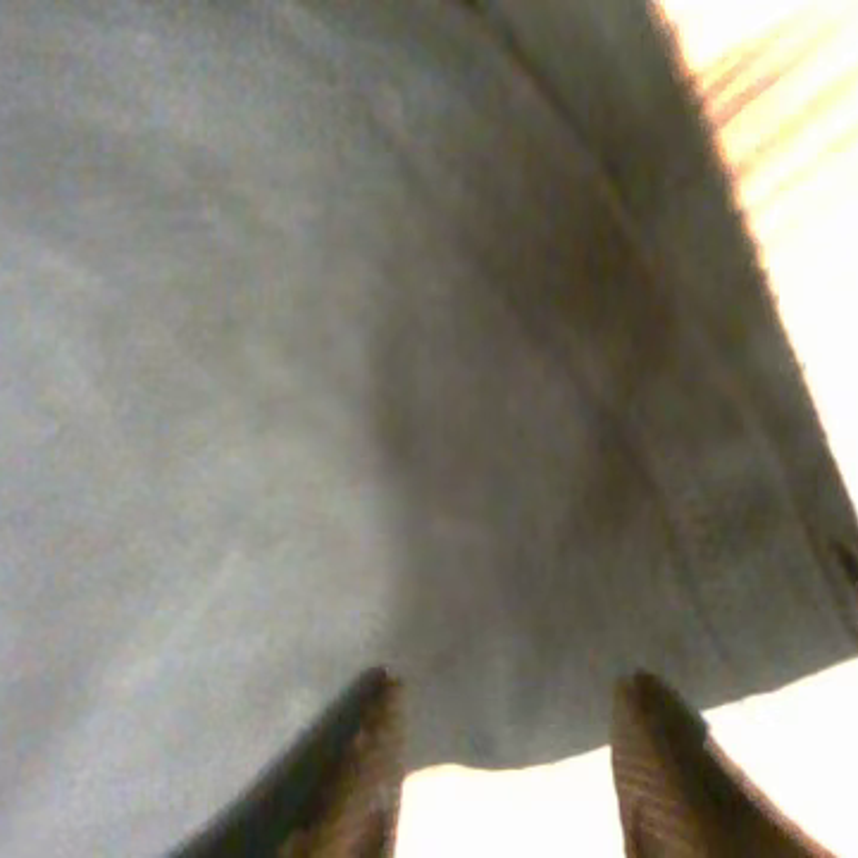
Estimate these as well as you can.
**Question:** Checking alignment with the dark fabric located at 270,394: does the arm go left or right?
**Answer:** left

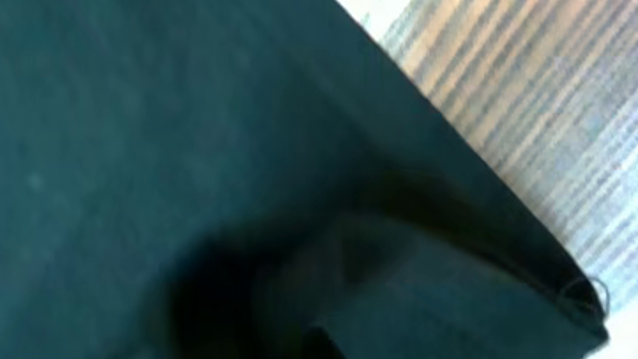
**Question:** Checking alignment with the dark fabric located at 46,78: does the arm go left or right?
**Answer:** left

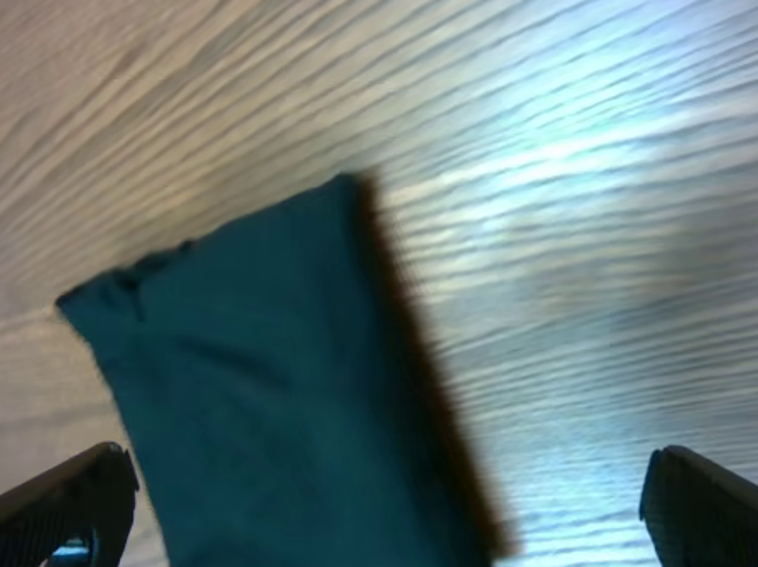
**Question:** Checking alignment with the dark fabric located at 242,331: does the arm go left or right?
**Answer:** left

